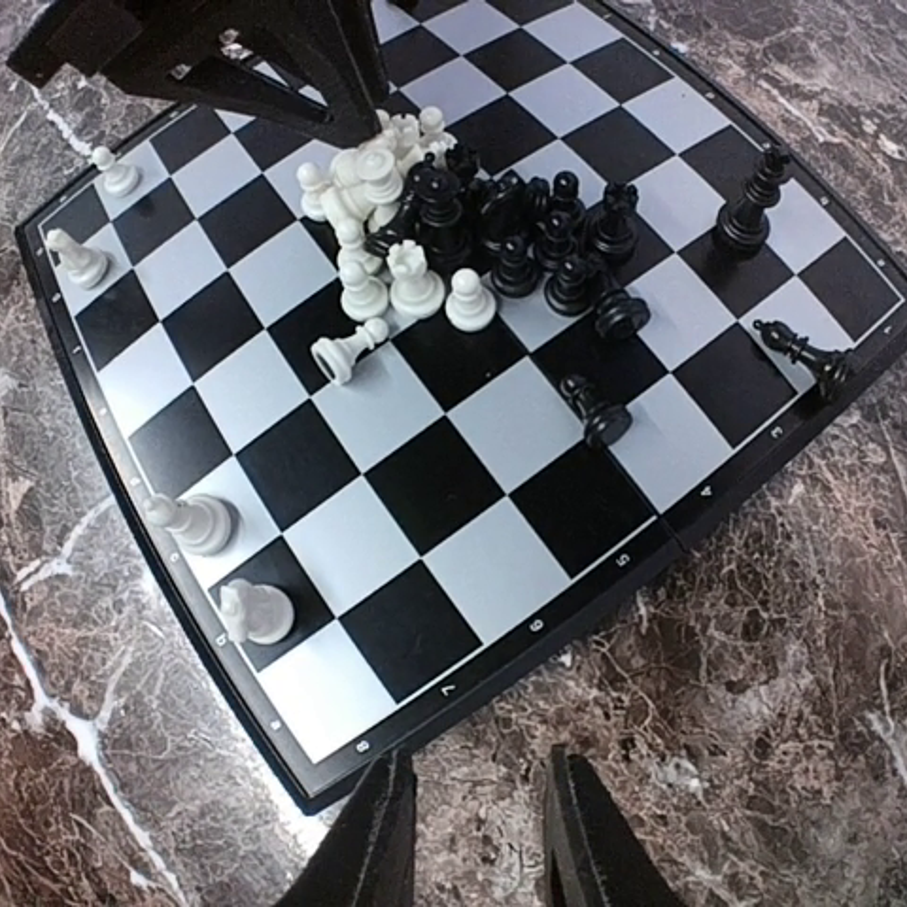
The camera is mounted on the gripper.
Query: Hey, is the small white pawn located at (199, 520) within 7 cm of your fingertips right now?
Result: No.
Query: The board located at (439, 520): nearer than 24 cm to the end effector's fingertips?
Result: Yes.
